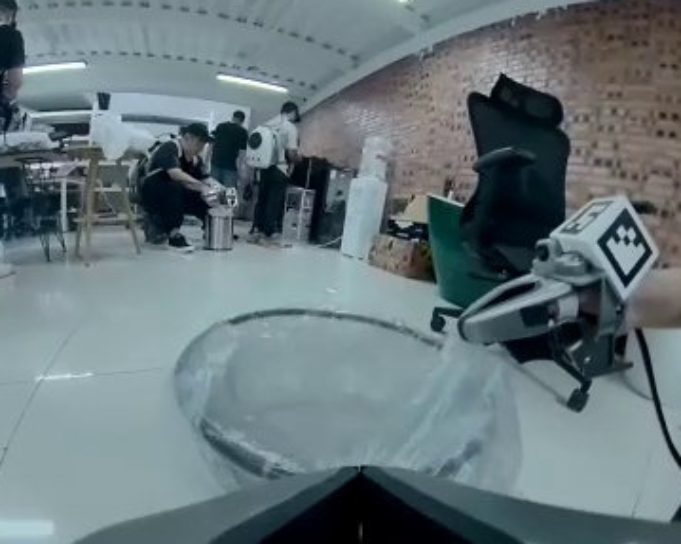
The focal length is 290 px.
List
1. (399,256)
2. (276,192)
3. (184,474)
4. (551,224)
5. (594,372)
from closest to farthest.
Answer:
(594,372)
(184,474)
(551,224)
(399,256)
(276,192)

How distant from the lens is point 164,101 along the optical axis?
15.567ft

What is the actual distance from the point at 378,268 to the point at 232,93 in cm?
477.2

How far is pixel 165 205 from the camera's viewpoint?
2.281 m

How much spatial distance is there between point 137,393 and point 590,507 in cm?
91.6

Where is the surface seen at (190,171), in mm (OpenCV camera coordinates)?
(-1332, -935, 2467)

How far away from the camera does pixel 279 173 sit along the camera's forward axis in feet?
10.250

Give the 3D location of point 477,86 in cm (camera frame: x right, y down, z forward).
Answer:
(117.0, -172.8, 229.7)

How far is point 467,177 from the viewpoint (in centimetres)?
236.0

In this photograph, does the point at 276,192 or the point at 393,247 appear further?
the point at 276,192

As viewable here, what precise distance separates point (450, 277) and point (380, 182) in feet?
5.329

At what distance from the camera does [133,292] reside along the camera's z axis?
3.676ft

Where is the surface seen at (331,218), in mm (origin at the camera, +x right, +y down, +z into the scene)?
(-125, -694, 3795)

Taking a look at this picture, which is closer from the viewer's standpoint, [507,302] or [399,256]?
[507,302]

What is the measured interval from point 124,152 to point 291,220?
295.6cm

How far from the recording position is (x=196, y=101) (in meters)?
4.951

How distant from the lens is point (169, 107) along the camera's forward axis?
15.688 feet

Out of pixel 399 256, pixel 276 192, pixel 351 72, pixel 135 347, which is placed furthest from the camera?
pixel 351 72

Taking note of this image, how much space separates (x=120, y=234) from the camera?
309.0 cm

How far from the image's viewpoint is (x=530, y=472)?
15.23 inches

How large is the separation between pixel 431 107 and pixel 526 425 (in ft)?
10.110

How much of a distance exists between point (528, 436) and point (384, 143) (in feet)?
9.891

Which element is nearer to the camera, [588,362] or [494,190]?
[588,362]
